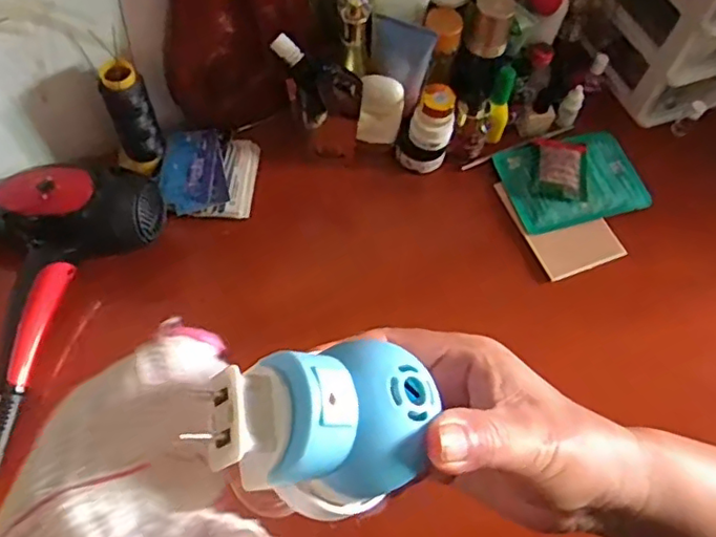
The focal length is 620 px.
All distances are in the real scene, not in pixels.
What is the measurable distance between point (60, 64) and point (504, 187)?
17.51 inches

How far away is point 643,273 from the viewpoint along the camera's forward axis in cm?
62.8

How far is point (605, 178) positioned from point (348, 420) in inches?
22.19

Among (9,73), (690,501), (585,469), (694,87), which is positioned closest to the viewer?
(585,469)

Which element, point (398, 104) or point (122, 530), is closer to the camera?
point (122, 530)

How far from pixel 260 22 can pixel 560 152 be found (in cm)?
33.7

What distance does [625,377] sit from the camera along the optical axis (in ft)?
2.075

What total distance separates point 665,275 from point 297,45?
42.9 centimetres

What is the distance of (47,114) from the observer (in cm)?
59.6

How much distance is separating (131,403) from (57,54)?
0.458 meters

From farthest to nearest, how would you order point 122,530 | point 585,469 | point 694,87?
point 694,87 → point 585,469 → point 122,530

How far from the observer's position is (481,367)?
24.8 centimetres

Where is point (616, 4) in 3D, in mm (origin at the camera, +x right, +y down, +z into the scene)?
(286, -292, 683)

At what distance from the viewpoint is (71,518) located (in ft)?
0.587

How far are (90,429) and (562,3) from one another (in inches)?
24.01

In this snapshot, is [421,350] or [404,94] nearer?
[421,350]

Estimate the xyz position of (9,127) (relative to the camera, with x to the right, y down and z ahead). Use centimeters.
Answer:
(-33.0, -13.4, 58.6)

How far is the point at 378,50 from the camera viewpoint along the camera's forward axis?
1.953 ft

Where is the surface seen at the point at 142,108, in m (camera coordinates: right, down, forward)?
(-0.203, -0.151, 0.581)

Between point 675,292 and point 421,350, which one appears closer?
point 421,350

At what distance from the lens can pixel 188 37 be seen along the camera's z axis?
0.564 m

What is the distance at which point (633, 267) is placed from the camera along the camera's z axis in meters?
0.628

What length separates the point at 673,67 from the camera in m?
0.647
